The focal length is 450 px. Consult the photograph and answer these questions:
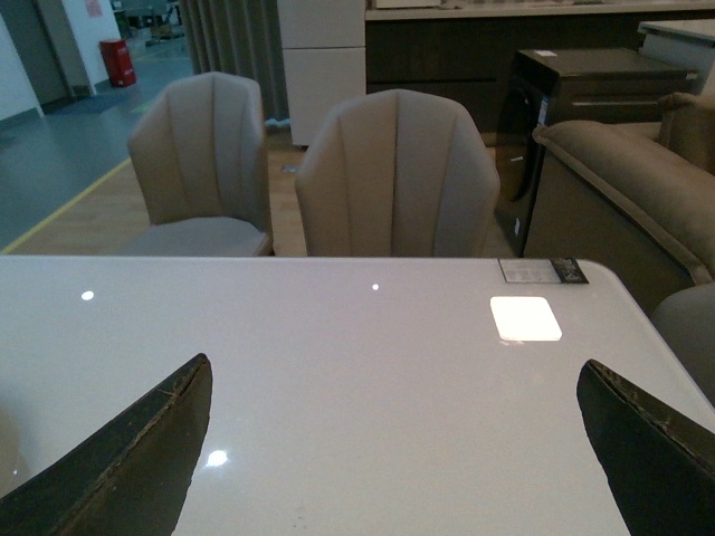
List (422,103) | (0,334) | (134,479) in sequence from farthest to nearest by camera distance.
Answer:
1. (422,103)
2. (0,334)
3. (134,479)

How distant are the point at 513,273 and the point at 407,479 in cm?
47.4

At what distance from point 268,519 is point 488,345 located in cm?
37.2

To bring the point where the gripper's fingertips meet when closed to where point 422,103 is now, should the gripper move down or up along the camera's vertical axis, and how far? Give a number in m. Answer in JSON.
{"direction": "up", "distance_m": 0.401}

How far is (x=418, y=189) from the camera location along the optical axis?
1.010m

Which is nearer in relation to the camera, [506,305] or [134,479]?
[134,479]

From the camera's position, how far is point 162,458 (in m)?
0.078

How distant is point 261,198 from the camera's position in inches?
50.53

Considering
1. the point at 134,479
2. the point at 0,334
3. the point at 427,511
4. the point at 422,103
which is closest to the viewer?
the point at 134,479

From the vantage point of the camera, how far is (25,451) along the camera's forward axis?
0.488m

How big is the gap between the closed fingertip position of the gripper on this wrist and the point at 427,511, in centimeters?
40.0

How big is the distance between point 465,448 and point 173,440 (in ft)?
1.546

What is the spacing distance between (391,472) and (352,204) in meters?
0.659

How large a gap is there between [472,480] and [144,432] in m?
0.459

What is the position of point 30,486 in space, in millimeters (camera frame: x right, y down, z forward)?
(-47, 30, 63)

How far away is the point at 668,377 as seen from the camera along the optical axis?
57.9 cm

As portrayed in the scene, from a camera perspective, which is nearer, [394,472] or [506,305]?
[394,472]

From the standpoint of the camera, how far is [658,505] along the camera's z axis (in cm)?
7.7

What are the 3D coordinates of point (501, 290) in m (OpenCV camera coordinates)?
(0.245, 0.030, 0.760)

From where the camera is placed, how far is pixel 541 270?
31.97 inches

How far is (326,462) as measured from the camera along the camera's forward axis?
47.8 centimetres

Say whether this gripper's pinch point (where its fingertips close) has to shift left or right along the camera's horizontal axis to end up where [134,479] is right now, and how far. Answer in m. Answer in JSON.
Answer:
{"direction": "left", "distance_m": 0.044}

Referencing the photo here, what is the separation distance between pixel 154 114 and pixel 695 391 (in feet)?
4.415

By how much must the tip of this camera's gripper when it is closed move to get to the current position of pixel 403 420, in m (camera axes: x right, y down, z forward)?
(0.047, 0.153, 0.428)

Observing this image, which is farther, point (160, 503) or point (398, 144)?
point (398, 144)

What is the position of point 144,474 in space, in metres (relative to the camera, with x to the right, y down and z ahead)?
(-0.035, 0.033, 0.073)

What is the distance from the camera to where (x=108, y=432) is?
7.3 cm
